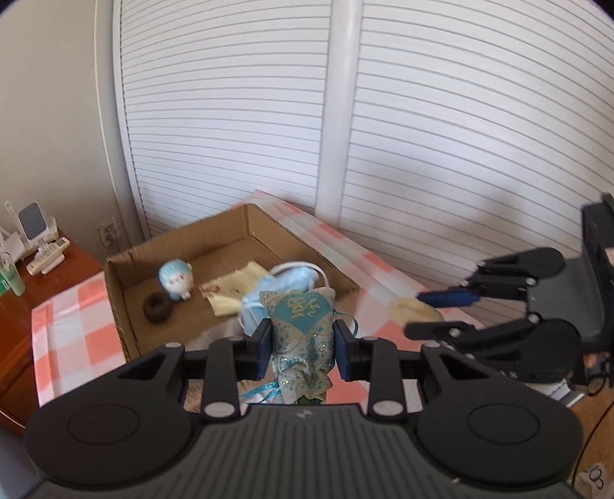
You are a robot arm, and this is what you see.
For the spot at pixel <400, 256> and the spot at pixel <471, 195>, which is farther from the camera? The spot at pixel <400, 256>
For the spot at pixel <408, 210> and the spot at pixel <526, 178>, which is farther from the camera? The spot at pixel <408, 210>
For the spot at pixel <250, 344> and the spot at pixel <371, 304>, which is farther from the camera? The spot at pixel <371, 304>
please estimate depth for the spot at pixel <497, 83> About 28.2 cm
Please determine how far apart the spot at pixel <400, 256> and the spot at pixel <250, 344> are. About 47.7 cm
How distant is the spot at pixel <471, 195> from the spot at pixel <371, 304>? About 24.4 cm
